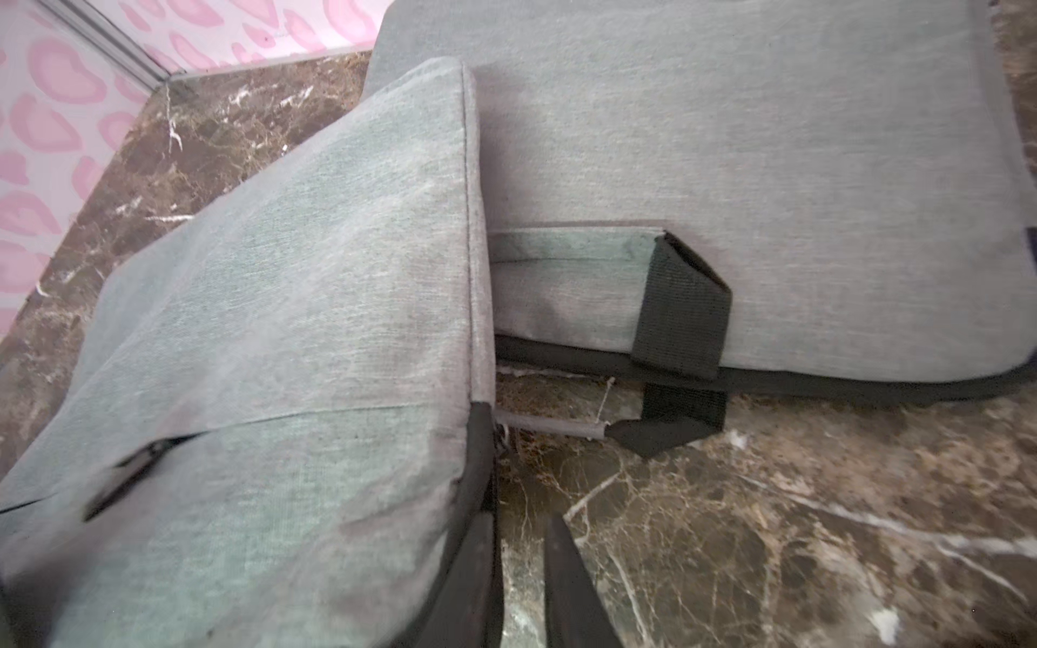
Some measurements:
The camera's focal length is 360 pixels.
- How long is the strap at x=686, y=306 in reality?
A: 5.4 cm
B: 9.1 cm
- A
